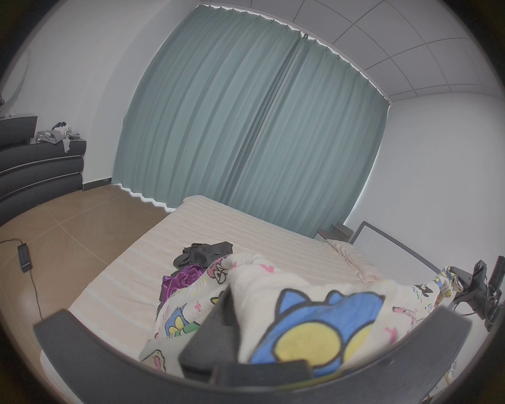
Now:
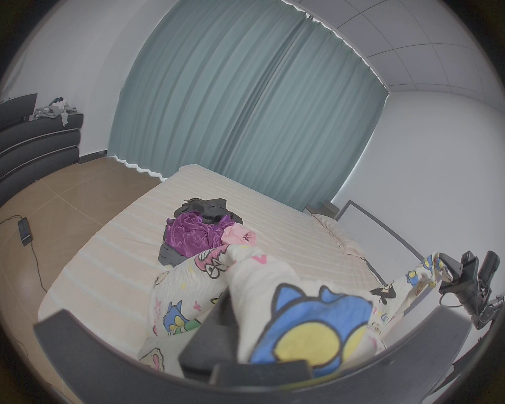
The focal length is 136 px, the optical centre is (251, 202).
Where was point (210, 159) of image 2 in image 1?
[215, 188]
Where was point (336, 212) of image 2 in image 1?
[350, 235]
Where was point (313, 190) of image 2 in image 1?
[324, 213]
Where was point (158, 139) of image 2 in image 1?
[162, 169]
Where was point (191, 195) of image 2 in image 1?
[193, 236]
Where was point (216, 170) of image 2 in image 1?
[222, 199]
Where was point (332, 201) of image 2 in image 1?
[345, 223]
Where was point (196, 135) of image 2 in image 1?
[200, 164]
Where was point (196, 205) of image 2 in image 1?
[197, 253]
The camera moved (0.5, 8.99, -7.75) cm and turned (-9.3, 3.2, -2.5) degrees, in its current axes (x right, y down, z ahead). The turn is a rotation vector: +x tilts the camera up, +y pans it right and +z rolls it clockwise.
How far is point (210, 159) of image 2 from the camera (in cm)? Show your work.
Match in image 1: (215, 188)
Lens distortion: small
With the camera's turn undone = (215, 188) rotated by (9.3, -3.2, 2.5) degrees = (207, 163)
Disparity in y = 163 - 159 = 4 px, too small to triangulate
Estimated depth ≈ 152.9 cm
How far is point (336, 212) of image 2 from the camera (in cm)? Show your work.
Match in image 1: (350, 235)
Lens distortion: too large to triangulate
Estimated depth ≈ 179.2 cm
